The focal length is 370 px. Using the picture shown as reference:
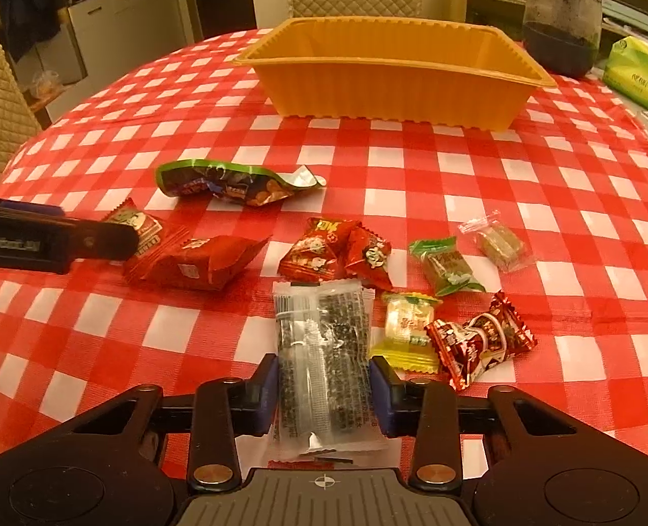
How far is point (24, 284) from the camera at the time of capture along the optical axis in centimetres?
22.6

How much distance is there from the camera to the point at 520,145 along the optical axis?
0.30 m

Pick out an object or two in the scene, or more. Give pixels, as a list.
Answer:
- clear packet (322,353)

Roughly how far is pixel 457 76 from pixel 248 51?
18.6 centimetres

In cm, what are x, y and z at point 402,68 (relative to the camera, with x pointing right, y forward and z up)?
(6.2, 27.0, 15.5)

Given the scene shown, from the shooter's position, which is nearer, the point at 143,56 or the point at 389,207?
the point at 389,207

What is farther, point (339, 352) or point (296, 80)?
point (296, 80)

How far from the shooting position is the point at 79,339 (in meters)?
0.19

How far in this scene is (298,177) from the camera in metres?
0.23

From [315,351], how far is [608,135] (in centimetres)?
40.0

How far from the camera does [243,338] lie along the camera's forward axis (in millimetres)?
189

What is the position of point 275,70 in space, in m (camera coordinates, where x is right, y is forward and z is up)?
(-0.040, 0.291, 0.163)

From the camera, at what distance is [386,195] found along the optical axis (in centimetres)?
25.7

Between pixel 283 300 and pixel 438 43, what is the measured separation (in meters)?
0.41

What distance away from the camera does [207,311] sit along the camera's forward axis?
0.20 m

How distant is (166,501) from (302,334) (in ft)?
0.33

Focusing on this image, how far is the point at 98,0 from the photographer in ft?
5.47

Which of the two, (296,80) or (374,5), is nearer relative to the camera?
(296,80)
